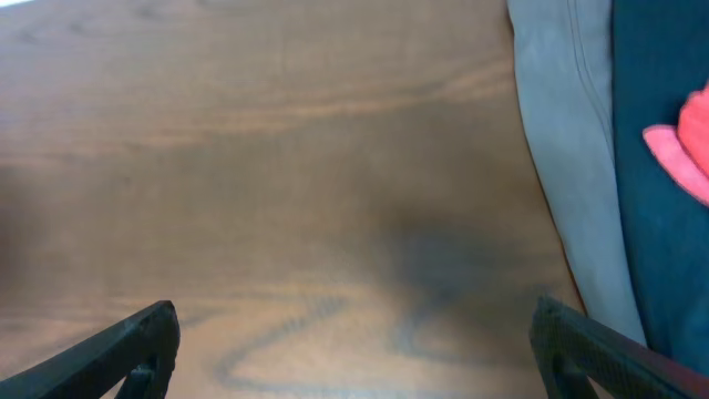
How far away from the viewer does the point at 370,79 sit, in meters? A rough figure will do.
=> 0.37 meters.
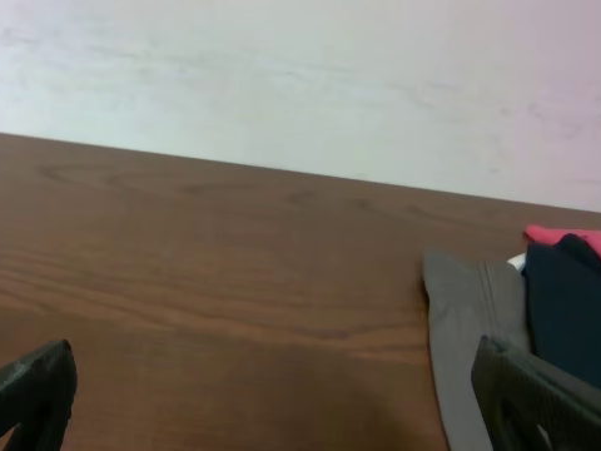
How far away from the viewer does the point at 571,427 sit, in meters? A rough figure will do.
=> 0.07 meters.
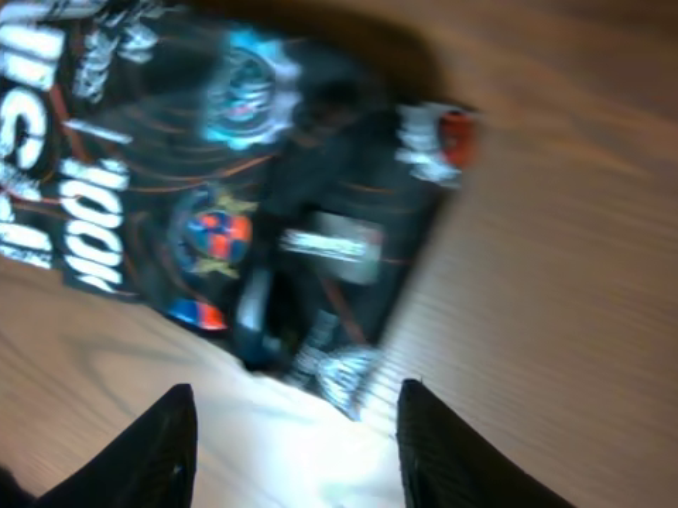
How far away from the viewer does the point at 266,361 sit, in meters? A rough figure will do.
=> 0.25 meters.
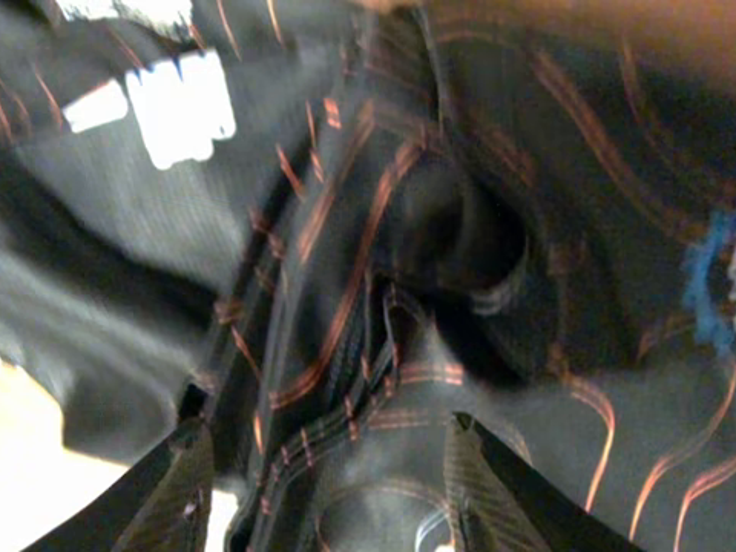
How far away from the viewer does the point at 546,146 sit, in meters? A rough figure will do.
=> 0.13 meters.
